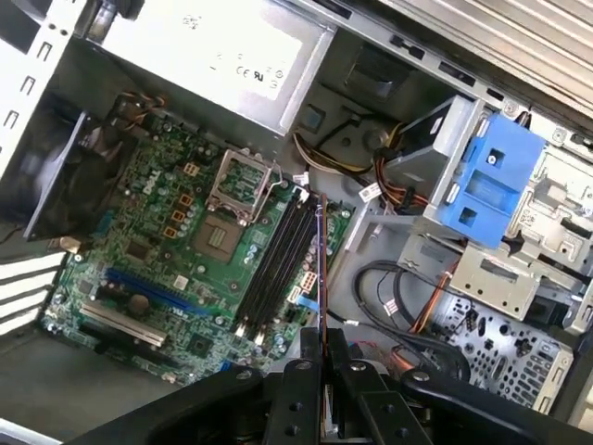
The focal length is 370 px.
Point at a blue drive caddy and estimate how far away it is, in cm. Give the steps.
Location: (491, 176)
Endpoints: (464, 235), (515, 123)
Size in the image = sqrt((515 - 464)**2 + (235 - 123)**2) = 123 px
Physical size ~ 8.1 cm
Depth = focal length * physical size / size in the image = 370 * 8.1 / 123 = 24.4 cm
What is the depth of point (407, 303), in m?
0.400
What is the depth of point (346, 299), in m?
0.401
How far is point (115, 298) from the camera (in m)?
0.369
